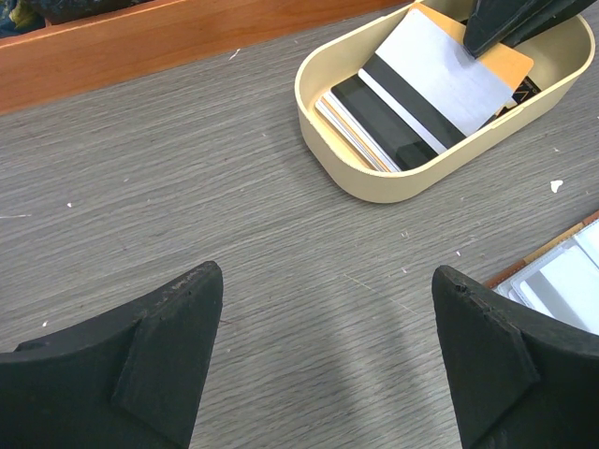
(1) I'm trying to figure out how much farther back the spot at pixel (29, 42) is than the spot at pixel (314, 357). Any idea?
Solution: ~3.3 cm
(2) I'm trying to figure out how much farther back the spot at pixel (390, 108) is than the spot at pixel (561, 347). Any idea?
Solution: ~18.1 cm
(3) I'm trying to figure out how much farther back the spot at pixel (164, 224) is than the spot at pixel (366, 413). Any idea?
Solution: ~4.9 cm
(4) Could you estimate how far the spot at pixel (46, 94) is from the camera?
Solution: ~28.6 cm
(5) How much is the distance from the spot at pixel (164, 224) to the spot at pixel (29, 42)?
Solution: ~13.1 cm
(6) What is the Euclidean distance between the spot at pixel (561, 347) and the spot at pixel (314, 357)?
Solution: ~16.1 cm
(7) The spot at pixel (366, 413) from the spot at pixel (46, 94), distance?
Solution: ~28.7 cm
